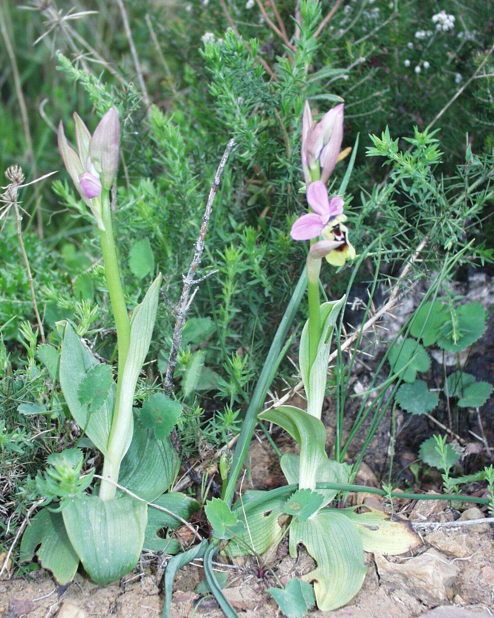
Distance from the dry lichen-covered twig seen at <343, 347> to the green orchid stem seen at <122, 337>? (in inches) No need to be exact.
About 4 inches
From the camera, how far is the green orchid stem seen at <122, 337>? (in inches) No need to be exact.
About 13 inches
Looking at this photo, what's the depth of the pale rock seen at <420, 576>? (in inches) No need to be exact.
About 13 inches
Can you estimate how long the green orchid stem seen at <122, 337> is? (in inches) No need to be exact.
About 5 inches
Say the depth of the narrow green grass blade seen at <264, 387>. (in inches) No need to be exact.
About 14 inches
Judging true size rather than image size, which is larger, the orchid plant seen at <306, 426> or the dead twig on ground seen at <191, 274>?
The orchid plant
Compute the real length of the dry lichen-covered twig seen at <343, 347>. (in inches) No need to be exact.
About 6 inches
